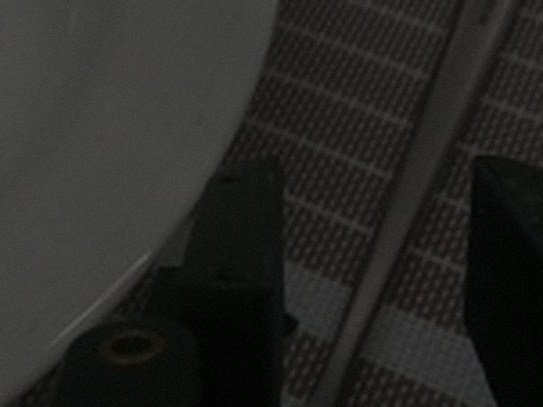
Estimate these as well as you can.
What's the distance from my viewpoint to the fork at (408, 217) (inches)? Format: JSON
{"result_in": 5.8}
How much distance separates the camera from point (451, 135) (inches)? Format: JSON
{"result_in": 6.1}
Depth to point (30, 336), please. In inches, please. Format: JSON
{"result_in": 4.2}
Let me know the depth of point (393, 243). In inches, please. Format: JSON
{"result_in": 5.7}
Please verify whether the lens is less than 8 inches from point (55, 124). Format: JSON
{"result": true}
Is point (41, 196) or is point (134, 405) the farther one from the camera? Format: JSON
{"result": "point (41, 196)"}
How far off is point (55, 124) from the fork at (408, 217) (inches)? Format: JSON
{"result_in": 2.6}
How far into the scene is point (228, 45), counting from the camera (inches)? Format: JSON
{"result_in": 5.1}
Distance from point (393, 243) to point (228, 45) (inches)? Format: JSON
{"result_in": 1.8}
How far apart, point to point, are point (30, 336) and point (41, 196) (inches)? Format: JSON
{"result_in": 1.0}
